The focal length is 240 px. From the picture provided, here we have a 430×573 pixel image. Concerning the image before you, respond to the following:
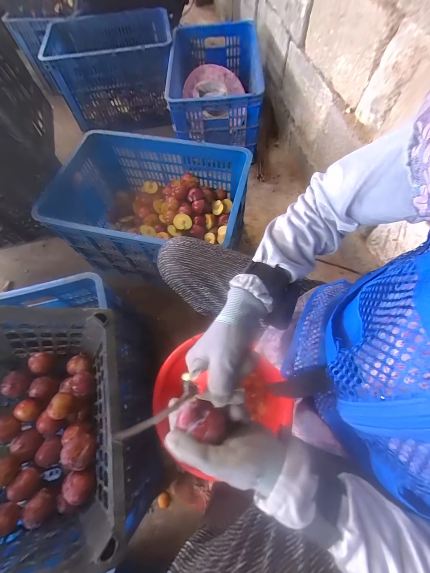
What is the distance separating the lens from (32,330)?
0.436 m

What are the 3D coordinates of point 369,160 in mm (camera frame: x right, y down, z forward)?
(147, -120, 226)

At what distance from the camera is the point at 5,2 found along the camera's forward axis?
121.2cm

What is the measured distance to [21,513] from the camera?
42.2cm

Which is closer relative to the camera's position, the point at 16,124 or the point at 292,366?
the point at 292,366

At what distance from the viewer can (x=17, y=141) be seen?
0.656 metres

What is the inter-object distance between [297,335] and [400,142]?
0.930 ft

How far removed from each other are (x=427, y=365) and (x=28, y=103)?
1.082m

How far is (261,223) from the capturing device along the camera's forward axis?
951 mm

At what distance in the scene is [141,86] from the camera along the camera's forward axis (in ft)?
3.695

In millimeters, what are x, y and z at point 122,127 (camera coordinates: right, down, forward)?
(-473, -813, 1215)

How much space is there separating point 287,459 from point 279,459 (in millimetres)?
10

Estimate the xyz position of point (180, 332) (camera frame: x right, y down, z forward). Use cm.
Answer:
(-11.8, 15.5, 79.9)

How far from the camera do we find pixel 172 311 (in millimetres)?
823

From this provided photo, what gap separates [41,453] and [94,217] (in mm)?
751

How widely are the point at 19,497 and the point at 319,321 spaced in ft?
1.994

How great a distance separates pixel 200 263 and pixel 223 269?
4.1 cm

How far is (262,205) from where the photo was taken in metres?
1.007

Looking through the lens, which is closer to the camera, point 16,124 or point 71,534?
point 71,534

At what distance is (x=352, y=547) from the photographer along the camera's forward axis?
19.7 centimetres

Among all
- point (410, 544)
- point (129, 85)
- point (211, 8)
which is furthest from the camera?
point (211, 8)

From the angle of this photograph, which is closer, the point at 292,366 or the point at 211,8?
the point at 292,366

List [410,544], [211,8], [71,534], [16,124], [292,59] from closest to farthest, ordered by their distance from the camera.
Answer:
[410,544] < [71,534] < [16,124] < [292,59] < [211,8]
